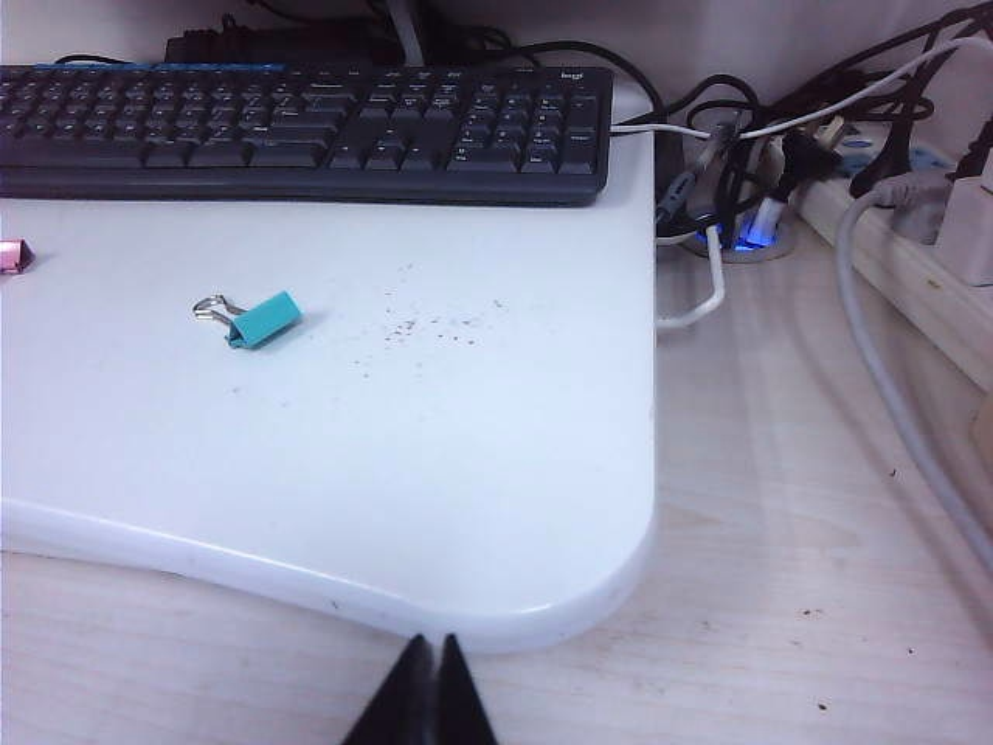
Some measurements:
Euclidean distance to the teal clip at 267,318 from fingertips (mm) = 204
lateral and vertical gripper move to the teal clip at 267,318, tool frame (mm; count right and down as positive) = (-87, 44)
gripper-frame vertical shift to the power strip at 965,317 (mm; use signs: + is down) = 72
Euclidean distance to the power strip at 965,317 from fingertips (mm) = 336
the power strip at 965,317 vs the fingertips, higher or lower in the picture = higher
